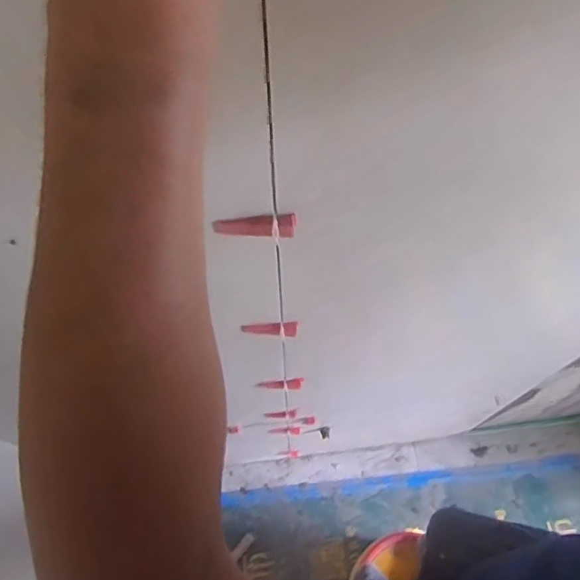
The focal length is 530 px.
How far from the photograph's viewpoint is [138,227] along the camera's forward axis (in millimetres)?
179

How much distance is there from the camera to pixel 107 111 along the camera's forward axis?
0.167 metres

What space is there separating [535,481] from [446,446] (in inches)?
12.46

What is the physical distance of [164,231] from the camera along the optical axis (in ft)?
0.609

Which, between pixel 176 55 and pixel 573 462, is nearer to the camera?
pixel 176 55

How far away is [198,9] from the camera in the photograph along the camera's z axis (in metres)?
0.166

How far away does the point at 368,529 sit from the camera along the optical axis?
1.607 meters

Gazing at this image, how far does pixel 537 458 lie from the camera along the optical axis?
5.682ft

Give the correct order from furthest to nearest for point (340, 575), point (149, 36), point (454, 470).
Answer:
point (454, 470), point (340, 575), point (149, 36)

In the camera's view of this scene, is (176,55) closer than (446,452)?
Yes

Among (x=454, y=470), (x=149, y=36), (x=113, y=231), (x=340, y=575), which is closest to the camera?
(x=149, y=36)

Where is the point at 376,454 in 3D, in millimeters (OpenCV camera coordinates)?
(284, 539, 1732)

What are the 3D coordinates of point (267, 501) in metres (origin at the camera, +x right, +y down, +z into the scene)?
(-0.073, 0.679, 1.694)

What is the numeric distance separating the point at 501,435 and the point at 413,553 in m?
0.580

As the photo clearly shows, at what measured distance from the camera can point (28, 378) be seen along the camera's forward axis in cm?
19.6

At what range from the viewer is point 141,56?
0.162m

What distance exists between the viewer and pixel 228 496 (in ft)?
5.219

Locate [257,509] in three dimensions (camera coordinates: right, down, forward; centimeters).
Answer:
(-10.3, 70.2, 168.4)

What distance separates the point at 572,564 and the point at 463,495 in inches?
53.85

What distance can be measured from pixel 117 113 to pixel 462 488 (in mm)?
1747

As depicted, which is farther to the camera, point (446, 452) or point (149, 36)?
point (446, 452)

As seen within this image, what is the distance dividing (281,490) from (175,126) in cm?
164.0

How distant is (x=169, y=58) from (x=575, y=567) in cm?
45.0
